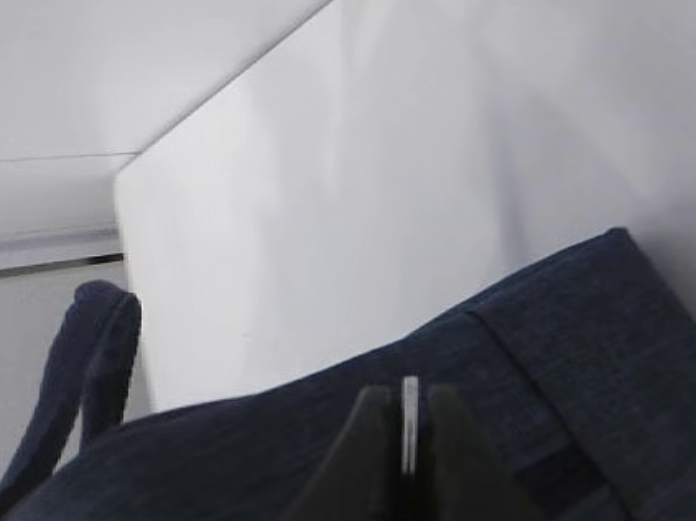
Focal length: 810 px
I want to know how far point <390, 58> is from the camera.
The depth of point <390, 58> is 371 mm.
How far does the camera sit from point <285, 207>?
The depth of point <285, 207> is 505 mm.
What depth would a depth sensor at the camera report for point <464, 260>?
The photo places point <464, 260> at a depth of 347 mm.
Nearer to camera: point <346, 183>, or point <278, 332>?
Of point <346, 183> and point <278, 332>, the camera is closer to point <346, 183>.
